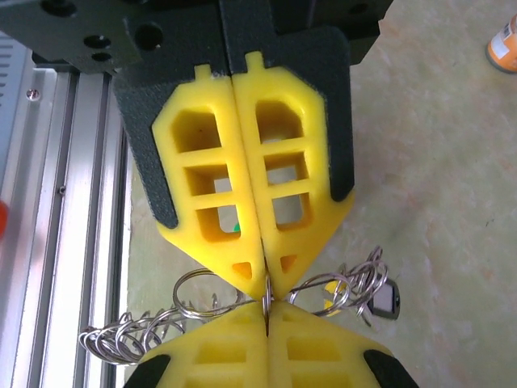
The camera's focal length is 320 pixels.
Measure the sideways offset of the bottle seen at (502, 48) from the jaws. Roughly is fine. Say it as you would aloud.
Right by twenty-seven centimetres
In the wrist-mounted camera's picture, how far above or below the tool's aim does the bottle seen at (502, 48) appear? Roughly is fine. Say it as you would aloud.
Up by seven centimetres
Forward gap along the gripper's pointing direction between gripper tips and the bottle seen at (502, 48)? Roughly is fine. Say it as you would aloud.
Thirty-two centimetres
